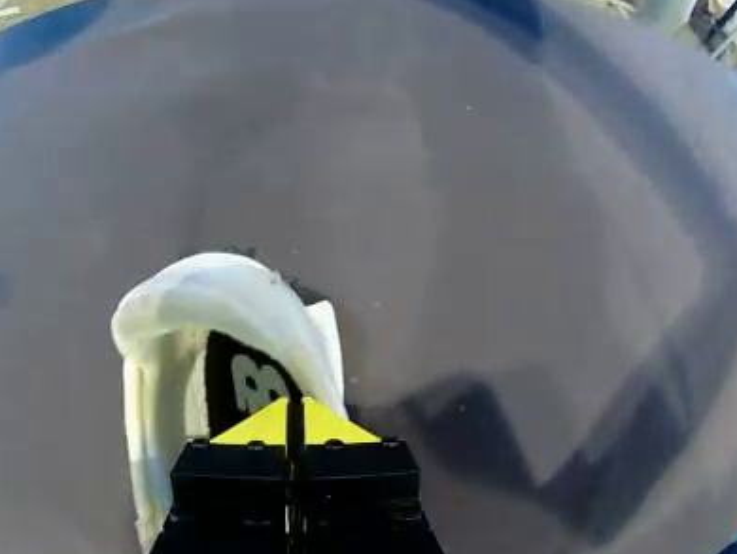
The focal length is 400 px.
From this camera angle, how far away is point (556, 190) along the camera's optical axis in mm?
253

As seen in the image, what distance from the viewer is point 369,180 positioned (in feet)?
0.756

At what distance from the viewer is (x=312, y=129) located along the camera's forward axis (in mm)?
232

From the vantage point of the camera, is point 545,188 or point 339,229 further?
point 545,188

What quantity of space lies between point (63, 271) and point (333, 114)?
196mm

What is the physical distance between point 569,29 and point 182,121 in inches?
14.28

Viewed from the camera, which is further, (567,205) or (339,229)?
(567,205)

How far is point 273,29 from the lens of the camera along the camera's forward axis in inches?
9.67

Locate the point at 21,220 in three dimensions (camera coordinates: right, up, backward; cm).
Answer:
(-22.5, 3.4, -18.7)

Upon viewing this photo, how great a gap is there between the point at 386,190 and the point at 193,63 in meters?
0.162

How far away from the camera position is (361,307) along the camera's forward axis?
0.704 feet

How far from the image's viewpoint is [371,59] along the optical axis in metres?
0.251

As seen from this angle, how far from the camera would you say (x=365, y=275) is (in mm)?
218

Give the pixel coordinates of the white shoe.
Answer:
(191, 322)

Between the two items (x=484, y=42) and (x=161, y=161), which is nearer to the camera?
(x=161, y=161)

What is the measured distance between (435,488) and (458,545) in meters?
0.045

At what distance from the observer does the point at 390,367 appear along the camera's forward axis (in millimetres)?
210

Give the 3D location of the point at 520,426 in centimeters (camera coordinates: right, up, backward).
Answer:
(9.3, -8.9, -21.6)
